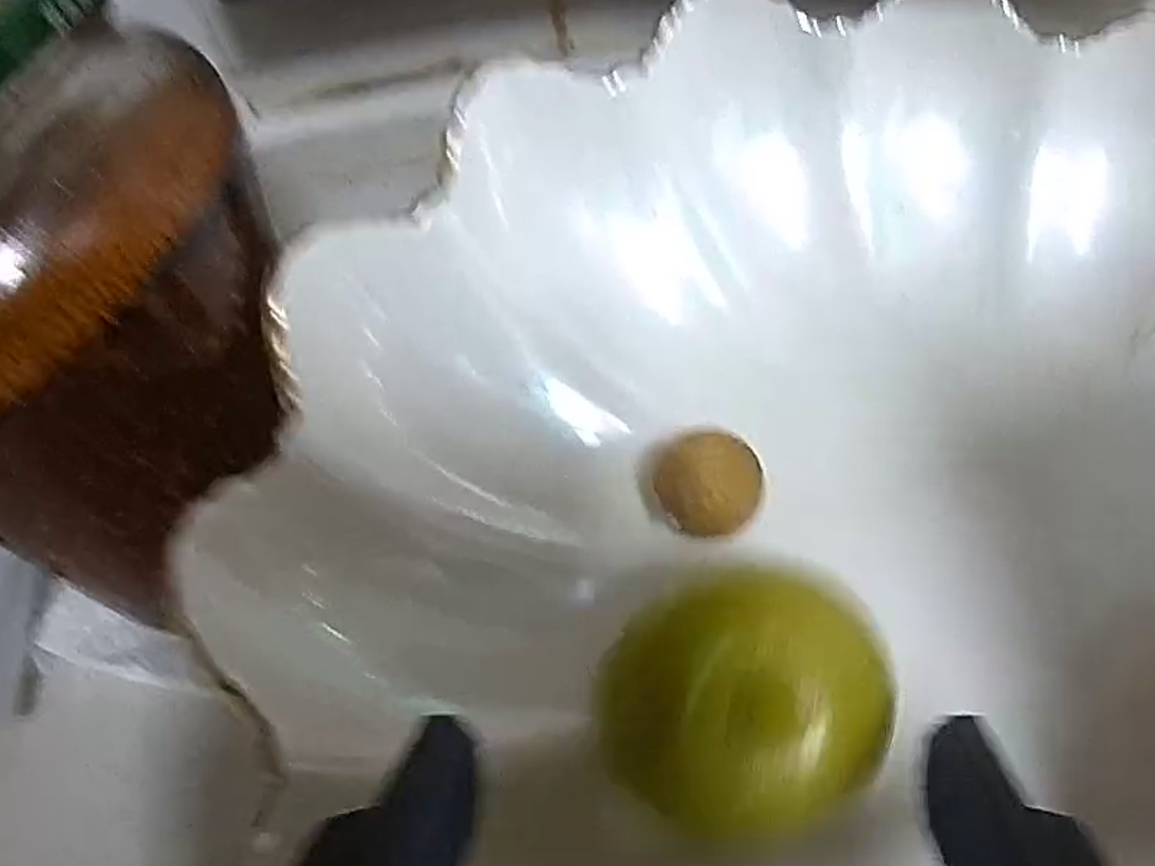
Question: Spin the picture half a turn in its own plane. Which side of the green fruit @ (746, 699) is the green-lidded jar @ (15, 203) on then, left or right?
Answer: right

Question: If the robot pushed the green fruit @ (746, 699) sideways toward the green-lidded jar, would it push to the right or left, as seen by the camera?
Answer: left

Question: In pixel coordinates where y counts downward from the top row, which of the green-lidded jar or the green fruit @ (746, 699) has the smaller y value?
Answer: the green-lidded jar

